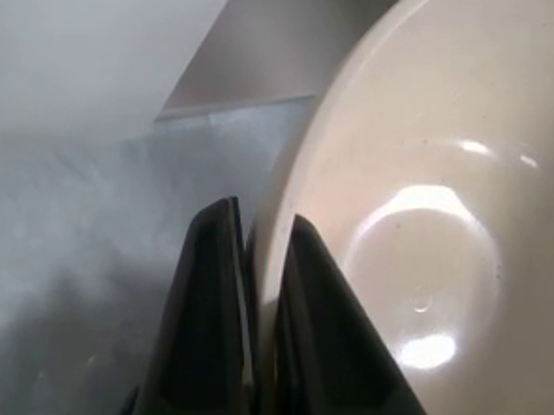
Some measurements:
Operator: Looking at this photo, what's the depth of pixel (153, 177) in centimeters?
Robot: 83.1
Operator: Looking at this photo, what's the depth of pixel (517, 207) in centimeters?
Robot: 18.2
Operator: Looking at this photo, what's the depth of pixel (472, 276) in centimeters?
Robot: 18.0
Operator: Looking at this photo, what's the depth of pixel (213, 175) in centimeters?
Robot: 86.9
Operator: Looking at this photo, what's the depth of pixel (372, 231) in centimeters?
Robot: 16.8
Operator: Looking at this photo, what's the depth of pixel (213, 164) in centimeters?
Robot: 87.2
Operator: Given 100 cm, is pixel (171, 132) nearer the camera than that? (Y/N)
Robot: Y
